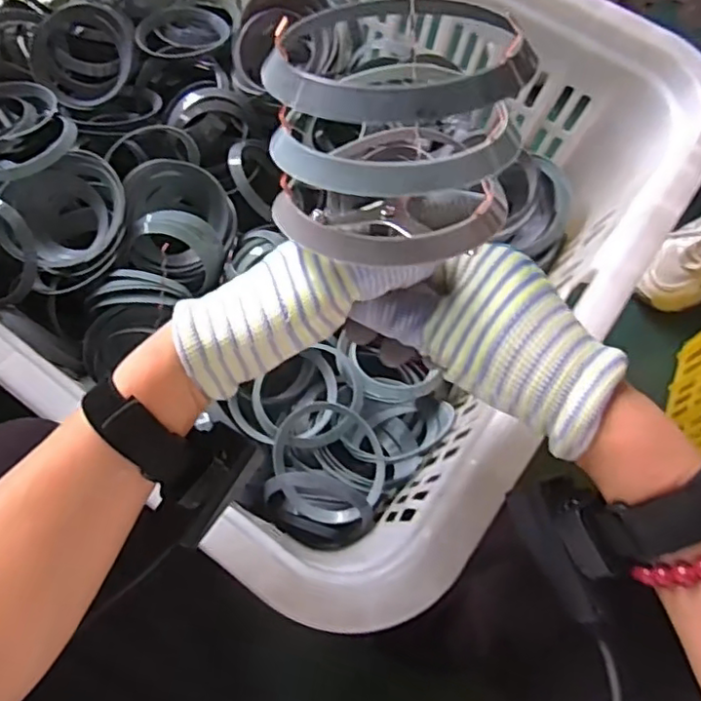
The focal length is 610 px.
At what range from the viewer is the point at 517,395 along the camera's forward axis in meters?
0.308

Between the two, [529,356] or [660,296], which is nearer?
[529,356]

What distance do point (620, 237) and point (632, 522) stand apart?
0.292 meters

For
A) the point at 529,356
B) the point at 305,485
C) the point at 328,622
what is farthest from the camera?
the point at 305,485

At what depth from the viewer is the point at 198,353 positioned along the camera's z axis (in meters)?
0.295

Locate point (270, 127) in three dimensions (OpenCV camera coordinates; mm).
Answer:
(-104, -274, 730)

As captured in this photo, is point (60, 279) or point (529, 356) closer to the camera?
point (529, 356)

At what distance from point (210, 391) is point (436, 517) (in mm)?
210

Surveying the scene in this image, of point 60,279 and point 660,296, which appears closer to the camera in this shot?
point 60,279

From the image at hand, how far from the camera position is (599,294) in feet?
1.648

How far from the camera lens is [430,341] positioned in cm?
32.2

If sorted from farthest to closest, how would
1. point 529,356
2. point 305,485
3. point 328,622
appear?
point 305,485 → point 328,622 → point 529,356

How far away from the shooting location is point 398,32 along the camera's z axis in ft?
2.286

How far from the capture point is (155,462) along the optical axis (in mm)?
311

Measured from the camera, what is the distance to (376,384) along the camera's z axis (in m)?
0.653

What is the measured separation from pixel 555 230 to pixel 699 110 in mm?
167

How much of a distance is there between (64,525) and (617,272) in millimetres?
435

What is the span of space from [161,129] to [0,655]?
56.2 centimetres

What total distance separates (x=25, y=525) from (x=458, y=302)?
0.241 metres

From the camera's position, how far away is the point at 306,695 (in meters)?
0.604

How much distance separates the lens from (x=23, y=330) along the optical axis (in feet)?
1.992

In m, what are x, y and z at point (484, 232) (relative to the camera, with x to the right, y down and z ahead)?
(0.057, -0.053, 0.279)

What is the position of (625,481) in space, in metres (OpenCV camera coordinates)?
(0.123, 0.060, 0.301)
